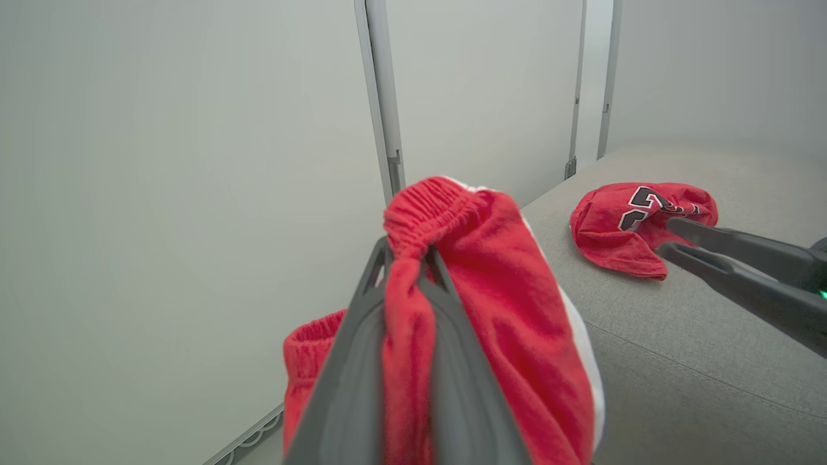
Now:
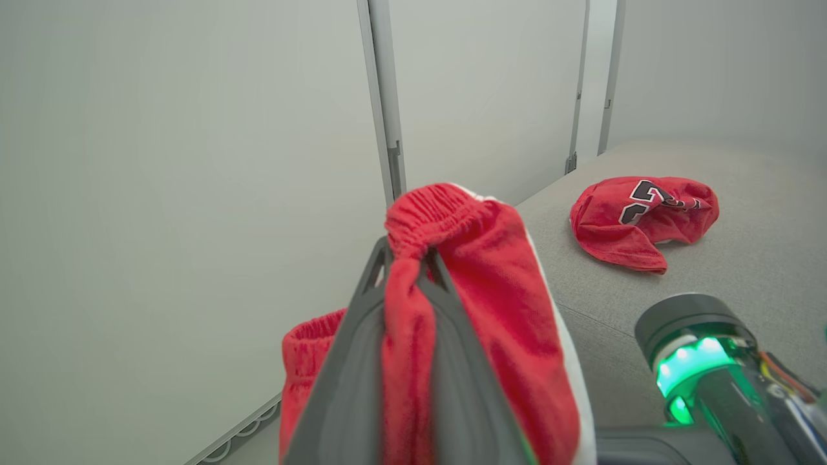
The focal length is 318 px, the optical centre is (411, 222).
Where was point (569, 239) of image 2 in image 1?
[569, 246]
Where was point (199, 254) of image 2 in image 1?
[201, 266]
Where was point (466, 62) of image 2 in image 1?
[464, 70]
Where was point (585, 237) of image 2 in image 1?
[584, 243]
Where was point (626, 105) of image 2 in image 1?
[624, 109]
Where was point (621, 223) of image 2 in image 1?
[621, 230]
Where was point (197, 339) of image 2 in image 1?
[199, 350]
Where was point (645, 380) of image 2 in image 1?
[647, 387]
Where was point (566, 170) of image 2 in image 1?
[565, 175]
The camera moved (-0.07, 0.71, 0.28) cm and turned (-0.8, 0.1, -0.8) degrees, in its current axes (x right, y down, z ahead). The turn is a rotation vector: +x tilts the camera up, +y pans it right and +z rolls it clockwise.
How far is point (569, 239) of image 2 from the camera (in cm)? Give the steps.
Same point in image 1: (569, 246)
Lens distortion: small
With the camera's turn undone = (569, 246) rotated by (0.8, -0.1, 0.8) degrees = (568, 244)
Parallax in y = 244 − 239 = 5 px, too small to triangulate
Estimated depth ≈ 52.5 cm
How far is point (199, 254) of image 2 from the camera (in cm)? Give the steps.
Same point in image 1: (201, 266)
Lens distortion: small
With the camera's turn undone = (201, 266) rotated by (0.8, -0.1, 0.8) degrees = (200, 259)
Parallax in y = 259 − 254 = 5 px, too small to triangulate
Estimated depth ≈ 48.8 cm
